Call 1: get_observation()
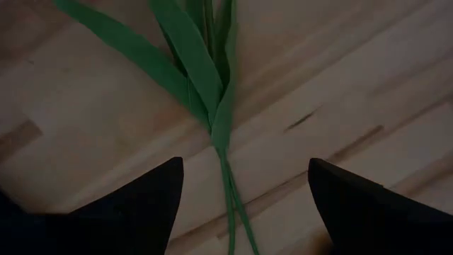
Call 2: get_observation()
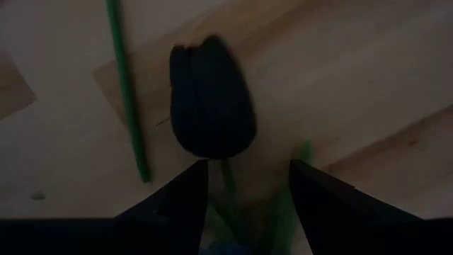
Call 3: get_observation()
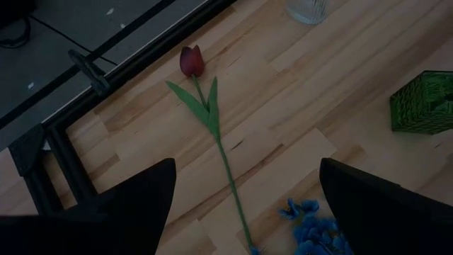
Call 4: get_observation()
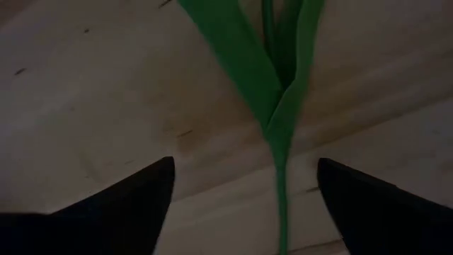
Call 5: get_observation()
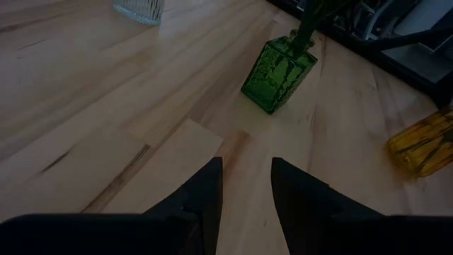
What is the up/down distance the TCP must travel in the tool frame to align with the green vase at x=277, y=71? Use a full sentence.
In the gripper frame, the vertical correction needed to align with the green vase at x=277, y=71 is 0.029 m up.
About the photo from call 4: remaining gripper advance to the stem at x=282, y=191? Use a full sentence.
The gripper's remaining advance to be level with the stem at x=282, y=191 is 0.006 m.
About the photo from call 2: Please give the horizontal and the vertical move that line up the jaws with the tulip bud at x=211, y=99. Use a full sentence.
The horizontal and vertical correction to target the tulip bud at x=211, y=99 is 0.017 m to the left and 0.034 m up.
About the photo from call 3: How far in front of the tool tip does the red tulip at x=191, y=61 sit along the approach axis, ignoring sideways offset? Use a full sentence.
For the fingertips to be even with the red tulip at x=191, y=61, the arm must advance 0.262 m.
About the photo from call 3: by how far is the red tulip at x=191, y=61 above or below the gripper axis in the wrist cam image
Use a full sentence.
Seen from the wrist camera, the red tulip at x=191, y=61 sits off the gripper axis vertically, at 0.034 m up.
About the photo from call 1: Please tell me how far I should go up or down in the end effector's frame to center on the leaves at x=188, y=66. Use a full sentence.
In the gripper frame, the vertical correction needed to align with the leaves at x=188, y=66 is 0.043 m up.
